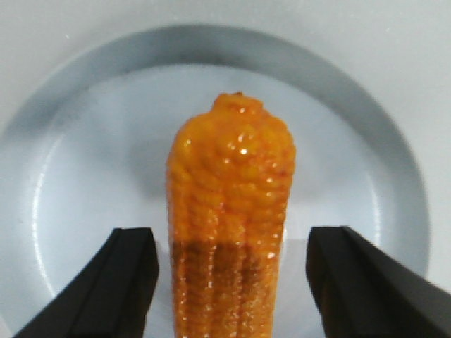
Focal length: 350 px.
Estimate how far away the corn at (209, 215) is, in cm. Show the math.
True size ≈ 3.8 cm
Opposite edges: (168, 215), (285, 215)
Size in pixels = 285 − 168 = 117 px
Depth = focal length × true size ÷ size in pixels = 350 × 3.8 ÷ 117 = 11.4 cm
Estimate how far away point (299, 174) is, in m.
0.144
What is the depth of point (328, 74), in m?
0.134
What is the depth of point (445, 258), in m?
0.153
